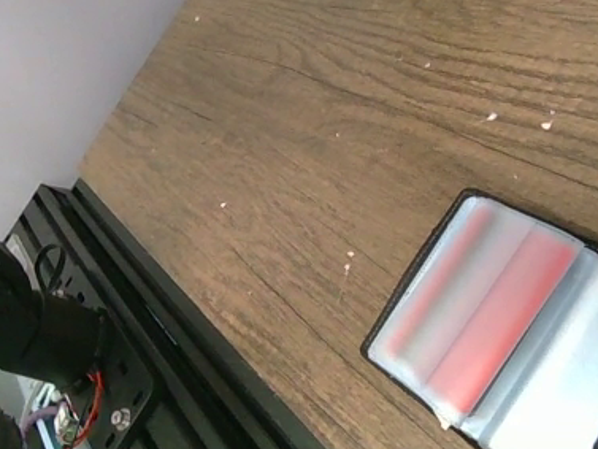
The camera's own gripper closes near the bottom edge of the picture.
sideways alignment to the card holder seen at [521, 326]: 0.091 m to the right
